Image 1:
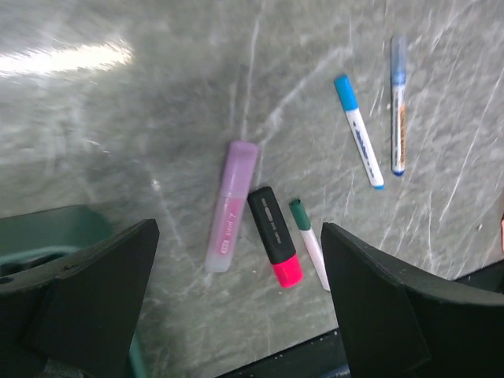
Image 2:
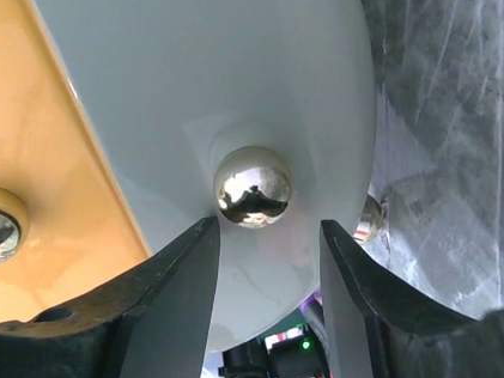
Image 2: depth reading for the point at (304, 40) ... 4.9 in
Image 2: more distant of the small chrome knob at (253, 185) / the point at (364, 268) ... the small chrome knob at (253, 185)
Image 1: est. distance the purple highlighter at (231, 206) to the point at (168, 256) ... 2.8 in
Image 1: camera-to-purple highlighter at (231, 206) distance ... 10.1 in
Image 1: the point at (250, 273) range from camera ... 12.0 in
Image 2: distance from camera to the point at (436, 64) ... 5.2 in
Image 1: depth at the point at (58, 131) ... 8.3 in
